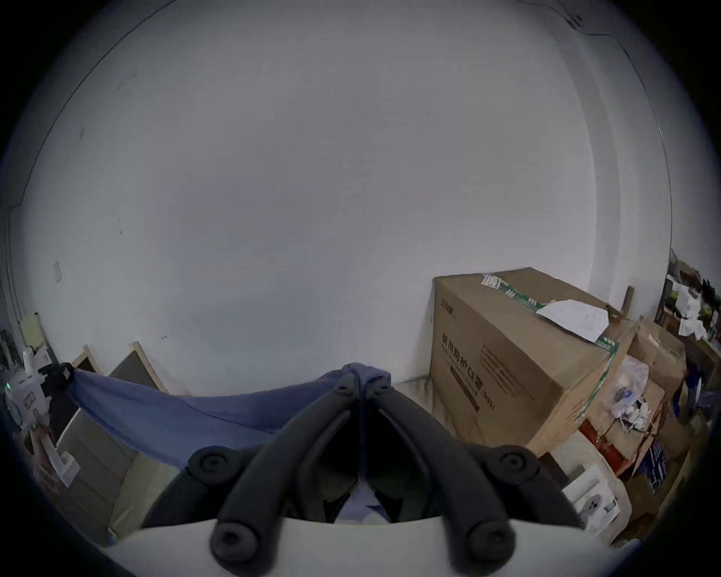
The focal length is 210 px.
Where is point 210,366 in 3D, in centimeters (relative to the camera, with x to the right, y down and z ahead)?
(-70.7, 36.5, 80.2)

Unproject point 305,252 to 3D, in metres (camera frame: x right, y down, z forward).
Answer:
(-0.186, -0.122, 0.694)

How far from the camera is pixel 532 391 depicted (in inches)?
12.09

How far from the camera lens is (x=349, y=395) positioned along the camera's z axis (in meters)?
0.086

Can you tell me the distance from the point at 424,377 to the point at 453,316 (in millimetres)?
427

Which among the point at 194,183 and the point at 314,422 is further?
the point at 194,183

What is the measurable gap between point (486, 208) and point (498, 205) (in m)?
0.068

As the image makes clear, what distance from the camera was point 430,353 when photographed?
3.005ft

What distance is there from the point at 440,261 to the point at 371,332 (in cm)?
38.2

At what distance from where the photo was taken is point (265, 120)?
0.508 meters

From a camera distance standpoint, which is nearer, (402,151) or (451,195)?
(402,151)

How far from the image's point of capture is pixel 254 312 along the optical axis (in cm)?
74.4

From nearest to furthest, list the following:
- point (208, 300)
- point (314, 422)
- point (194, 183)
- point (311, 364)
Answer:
point (314, 422) < point (194, 183) < point (208, 300) < point (311, 364)

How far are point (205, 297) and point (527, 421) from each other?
1073mm

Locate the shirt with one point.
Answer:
(186, 413)

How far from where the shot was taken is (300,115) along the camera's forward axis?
0.520 metres

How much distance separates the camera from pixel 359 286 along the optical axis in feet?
2.501

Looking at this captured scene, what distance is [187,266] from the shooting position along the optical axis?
0.642 metres
